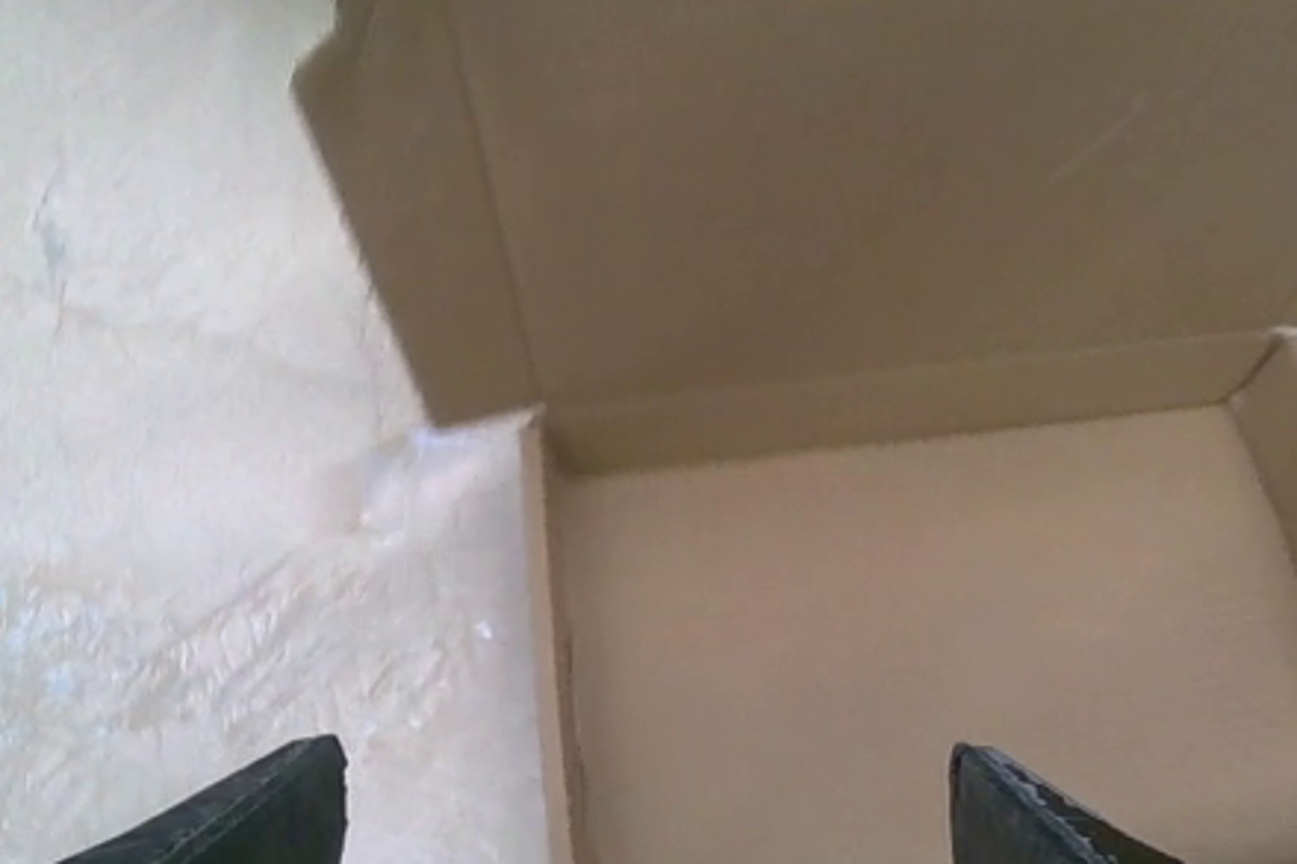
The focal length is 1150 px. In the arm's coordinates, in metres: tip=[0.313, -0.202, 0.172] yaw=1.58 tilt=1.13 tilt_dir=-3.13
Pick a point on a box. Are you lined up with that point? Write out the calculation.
Box: at (885, 207)
Going straight down, the gripper lands at: (671, 840)
Gap right in the picture: about 0.045 m
Gap up in the picture: about 0.120 m
Picture right, in the arm's axes = (cos(yaw), sin(yaw)) = (cos(1.58), sin(1.58)) = (-0.009, 1.000)
Picture up, in the arm's axes = (-sin(yaw), cos(yaw)) = (-1.000, -0.009)
Move = gap right * picture right + gap up * picture up = 0.045 * (-0.009, 1.000) + 0.120 * (-1.000, -0.009) = (-0.120, 0.044) m
Goal = tip + move = (0.313, -0.202) + (-0.120, 0.044) = (0.193, -0.158) m
Distance to move = sqrt((-0.120)^2 + 0.044^2) = 0.128 m
Lined up (within 0.02 m)? 0.128 >= 0.02, so no
